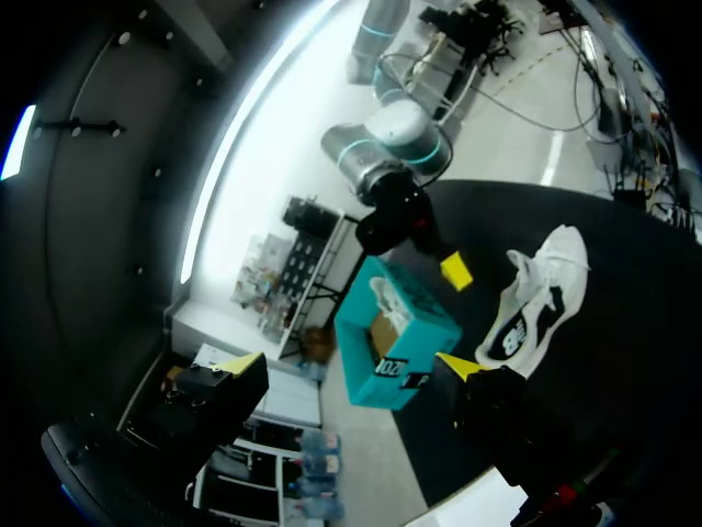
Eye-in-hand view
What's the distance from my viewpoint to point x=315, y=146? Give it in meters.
2.739
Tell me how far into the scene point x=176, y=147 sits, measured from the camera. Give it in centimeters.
207.4
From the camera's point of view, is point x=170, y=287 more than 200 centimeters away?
Yes.
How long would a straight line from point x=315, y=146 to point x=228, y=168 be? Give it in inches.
49.3
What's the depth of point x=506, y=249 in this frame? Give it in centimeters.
44.0
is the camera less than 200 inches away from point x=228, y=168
Yes.
